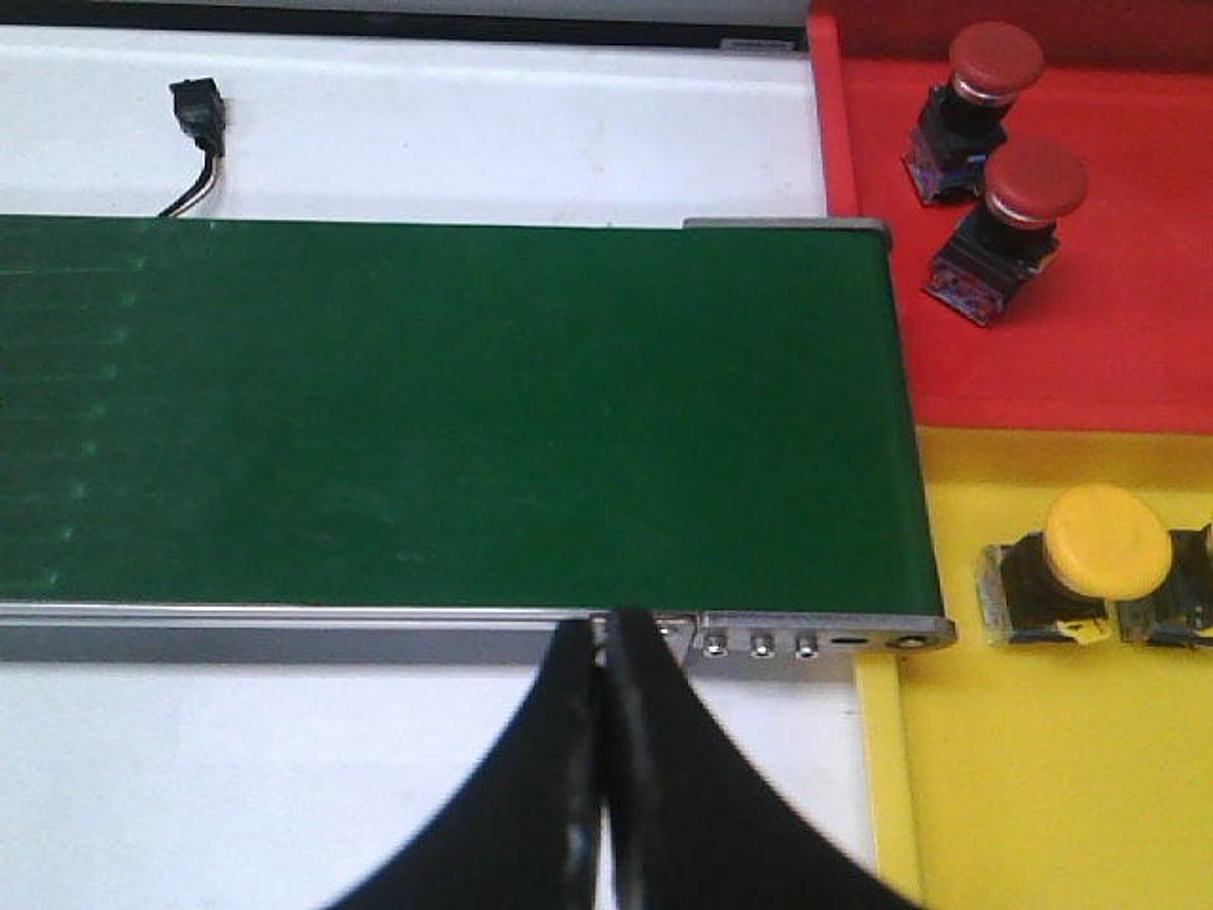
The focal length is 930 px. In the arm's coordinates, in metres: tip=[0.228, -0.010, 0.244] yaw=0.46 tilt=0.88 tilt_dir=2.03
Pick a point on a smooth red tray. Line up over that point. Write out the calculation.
Smooth red tray: pixel (1102, 345)
Where the gripper would land: (625, 865)
Error right in the picture: about 0.213 m
Error up in the picture: about 0.202 m
Picture right, in the arm's axes = (cos(yaw), sin(yaw)) = (cos(0.46), sin(0.46)) = (0.896, 0.444)
Picture up, in the arm's axes = (-sin(yaw), cos(yaw)) = (-0.444, 0.896)
Move = error right * picture right + error up * picture up = 0.213 * (0.896, 0.444) + 0.202 * (-0.444, 0.896) = (0.101, 0.276) m
New position = tip + move = (0.228, -0.010) + (0.101, 0.276) = (0.329, 0.266) m
Distance to move = sqrt(0.101^2 + 0.276^2) = 0.294 m
Lined up before moving (within 0.02 m)? 0.294 >= 0.02, so no
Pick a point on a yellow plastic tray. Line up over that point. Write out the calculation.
Yellow plastic tray: pixel (1043, 772)
Where the gripper would land: (625, 865)
Error right in the picture: about 0.147 m
Error up in the picture: about 0.028 m
Picture right, in the arm's axes = (cos(yaw), sin(yaw)) = (cos(0.46), sin(0.46)) = (0.896, 0.444)
Picture up, in the arm's axes = (-sin(yaw), cos(yaw)) = (-0.444, 0.896)
Move = error right * picture right + error up * picture up = 0.147 * (0.896, 0.444) + 0.028 * (-0.444, 0.896) = (0.119, 0.090) m
New position = tip + move = (0.228, -0.010) + (0.119, 0.090) = (0.347, 0.080) m
Distance to move = sqrt(0.119^2 + 0.090^2) = 0.149 m
Lined up before moving (within 0.02 m)? 0.149 >= 0.02, so no
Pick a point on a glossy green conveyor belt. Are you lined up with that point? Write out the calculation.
Glossy green conveyor belt: pixel (258, 412)
Where the gripper would land: (625, 865)
Error right in the picture: about -0.119 m
Error up in the picture: about 0.134 m
Picture right, in the arm's axes = (cos(yaw), sin(yaw)) = (cos(0.46), sin(0.46)) = (0.896, 0.444)
Picture up, in the arm's axes = (-sin(yaw), cos(yaw)) = (-0.444, 0.896)
Move = error right * picture right + error up * picture up = -0.119 * (0.896, 0.444) + 0.134 * (-0.444, 0.896) = (-0.166, 0.067) m
New position = tip + move = (0.228, -0.010) + (-0.166, 0.067) = (0.062, 0.057) m
Distance to move = sqrt((-0.166)^2 + 0.067^2) = 0.179 m
Lined up (within 0.02 m)? 0.179 >= 0.02, so no
